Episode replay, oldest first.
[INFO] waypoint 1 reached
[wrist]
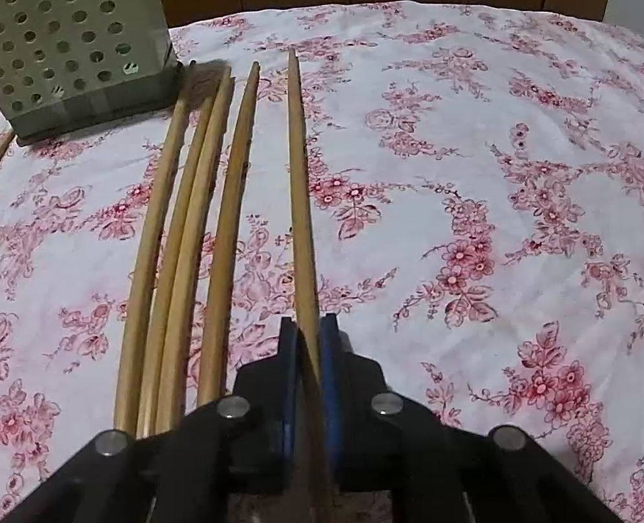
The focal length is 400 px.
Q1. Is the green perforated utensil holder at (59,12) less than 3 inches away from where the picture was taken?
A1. Nope

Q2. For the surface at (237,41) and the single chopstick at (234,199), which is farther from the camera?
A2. Looks like the surface at (237,41).

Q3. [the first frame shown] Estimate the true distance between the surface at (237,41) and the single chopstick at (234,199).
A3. The distance is about 6.7 inches.

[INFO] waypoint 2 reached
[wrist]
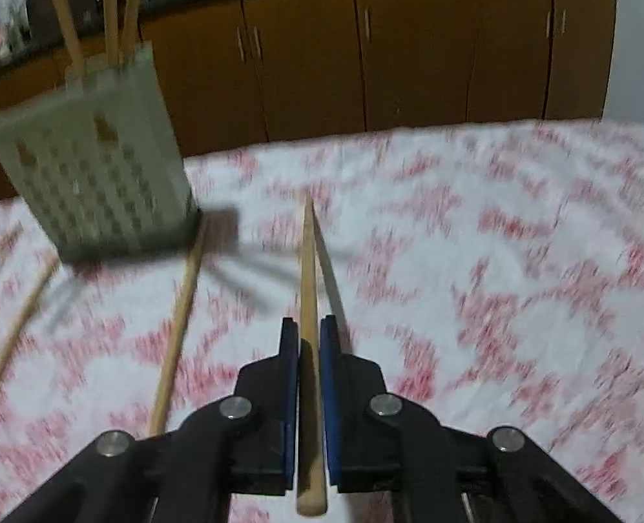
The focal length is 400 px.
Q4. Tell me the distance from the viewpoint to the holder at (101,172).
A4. 9.2 inches, roughly.

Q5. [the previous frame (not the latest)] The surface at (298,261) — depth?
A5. Around 5.8 inches.

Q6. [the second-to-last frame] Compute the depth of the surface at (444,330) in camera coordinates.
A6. 5.2 inches.

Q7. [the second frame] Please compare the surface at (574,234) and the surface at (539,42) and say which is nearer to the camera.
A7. The surface at (574,234) is closer to the camera.

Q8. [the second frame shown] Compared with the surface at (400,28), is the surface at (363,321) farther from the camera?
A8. Nope

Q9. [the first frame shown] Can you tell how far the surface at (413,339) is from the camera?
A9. Looks like 5.1 inches.

